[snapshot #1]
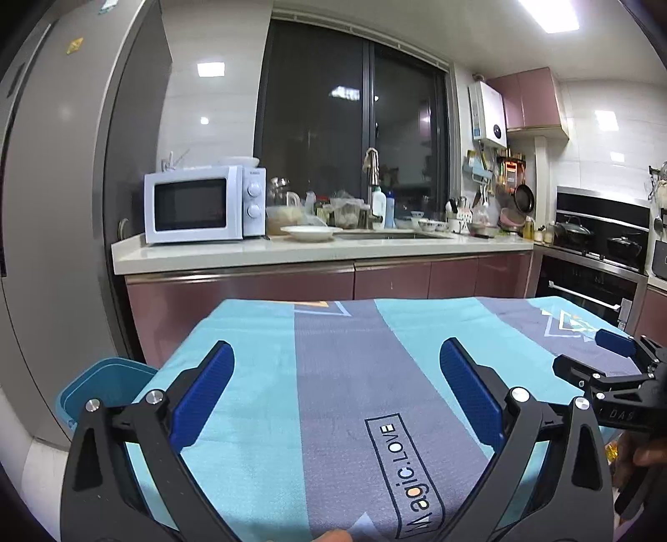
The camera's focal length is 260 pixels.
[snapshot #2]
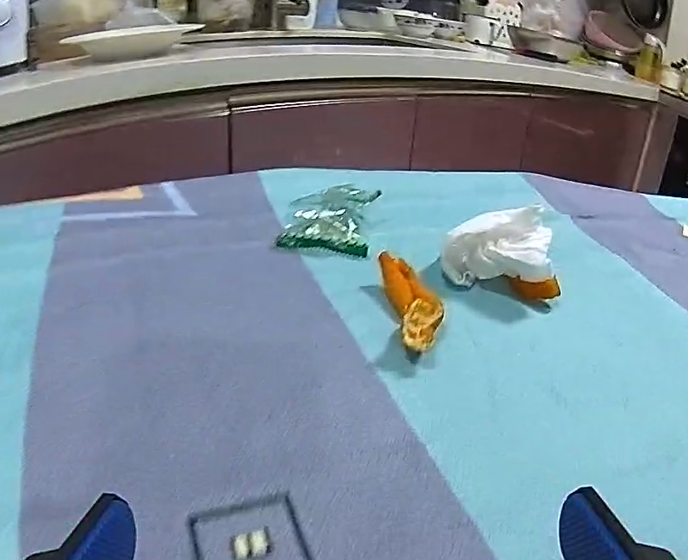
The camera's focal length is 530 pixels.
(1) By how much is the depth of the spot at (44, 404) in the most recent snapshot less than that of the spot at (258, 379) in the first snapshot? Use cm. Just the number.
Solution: 8.1
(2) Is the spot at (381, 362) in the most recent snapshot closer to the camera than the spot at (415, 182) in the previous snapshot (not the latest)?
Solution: Yes
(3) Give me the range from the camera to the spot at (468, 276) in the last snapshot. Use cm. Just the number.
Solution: 34.2
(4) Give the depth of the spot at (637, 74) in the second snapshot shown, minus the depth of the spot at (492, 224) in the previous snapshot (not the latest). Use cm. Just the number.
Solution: 36.0
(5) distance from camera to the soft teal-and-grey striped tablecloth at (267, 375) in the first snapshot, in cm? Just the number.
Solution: 31.1
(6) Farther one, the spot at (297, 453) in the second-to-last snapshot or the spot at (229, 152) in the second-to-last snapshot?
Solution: spot at (229, 152) in the second-to-last snapshot
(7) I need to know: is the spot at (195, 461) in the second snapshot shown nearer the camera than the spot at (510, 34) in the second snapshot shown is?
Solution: Yes
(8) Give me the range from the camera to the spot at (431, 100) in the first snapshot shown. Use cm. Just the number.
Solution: 170.2
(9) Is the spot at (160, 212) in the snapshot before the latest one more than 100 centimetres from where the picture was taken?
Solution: No
